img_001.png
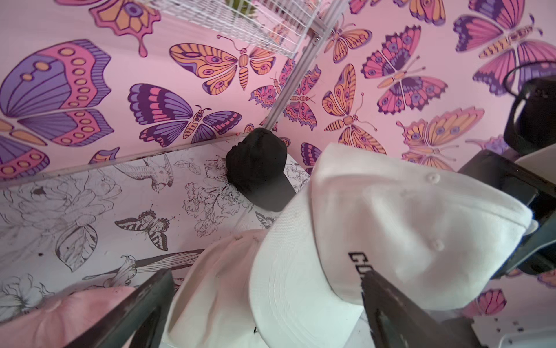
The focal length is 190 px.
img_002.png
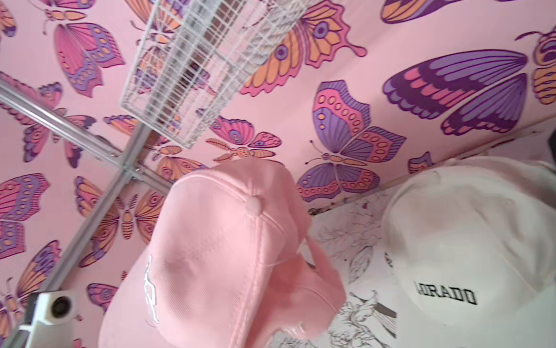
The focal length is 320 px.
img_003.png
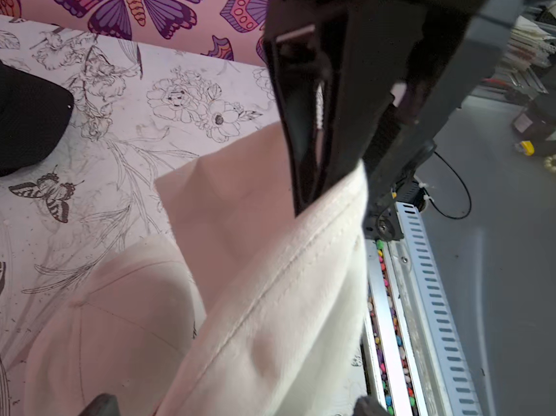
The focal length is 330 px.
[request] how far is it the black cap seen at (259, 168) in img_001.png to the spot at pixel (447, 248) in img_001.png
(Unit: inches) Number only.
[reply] 15.3
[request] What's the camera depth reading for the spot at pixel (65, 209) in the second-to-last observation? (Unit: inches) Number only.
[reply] 30.2
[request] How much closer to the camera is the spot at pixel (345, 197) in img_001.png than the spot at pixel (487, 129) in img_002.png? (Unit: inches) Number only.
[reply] 10.6
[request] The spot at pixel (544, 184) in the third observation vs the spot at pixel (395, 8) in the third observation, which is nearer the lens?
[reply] spot at pixel (395, 8) in the third observation
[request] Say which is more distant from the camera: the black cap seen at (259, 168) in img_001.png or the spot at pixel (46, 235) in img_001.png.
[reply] black cap seen at (259, 168) in img_001.png
